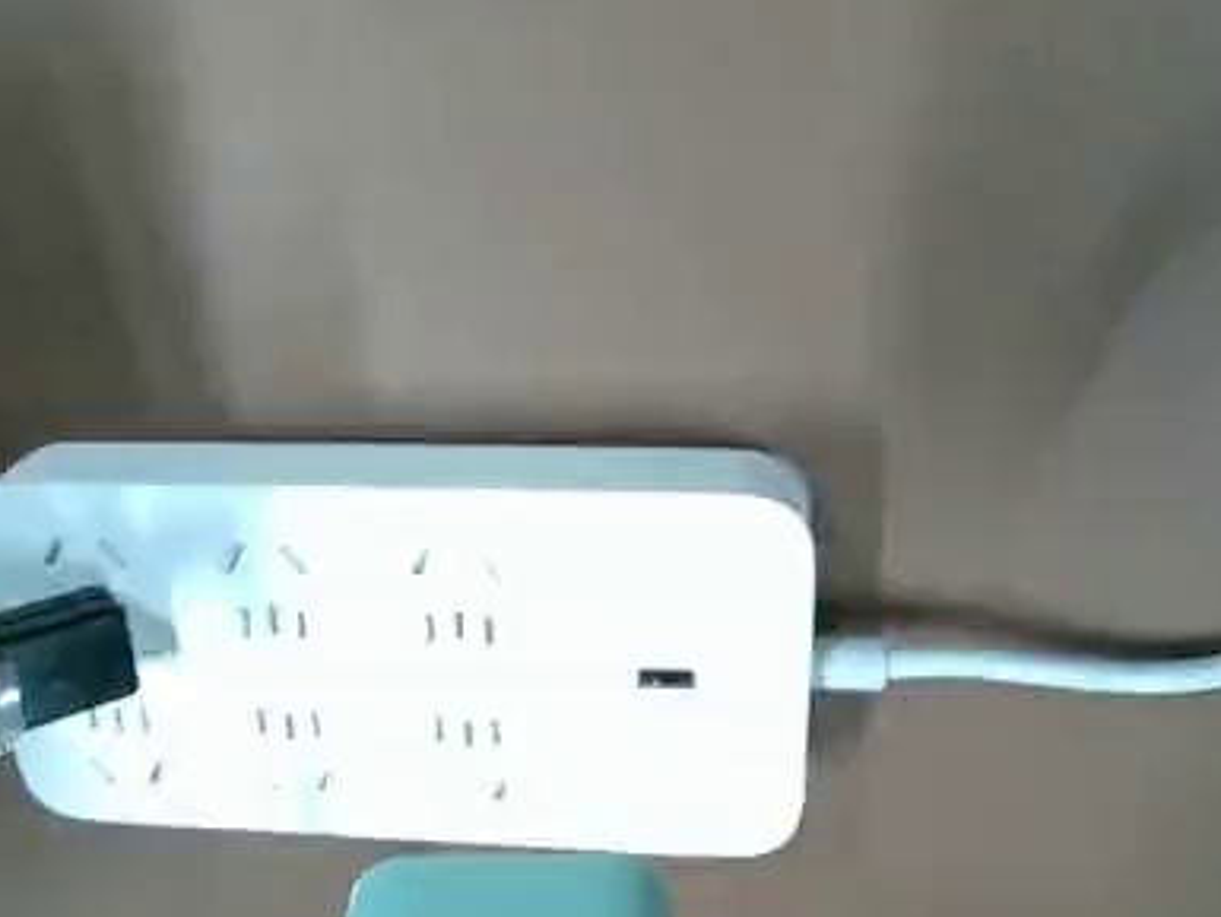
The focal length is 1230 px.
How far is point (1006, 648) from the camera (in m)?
0.278
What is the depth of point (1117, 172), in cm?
23.4
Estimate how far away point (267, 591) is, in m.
0.260
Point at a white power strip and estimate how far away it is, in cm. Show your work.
Pixel: (404, 642)
Opposite edges: (383, 838), (388, 445)
Size in pixels = sqrt((388 - 383)^2 + (838 - 445)^2) = 393 px
Physical size ≈ 9.1 cm
Distance = focal length * physical size / size in pixels = 1230 * 9.1 / 393 = 28.5 cm
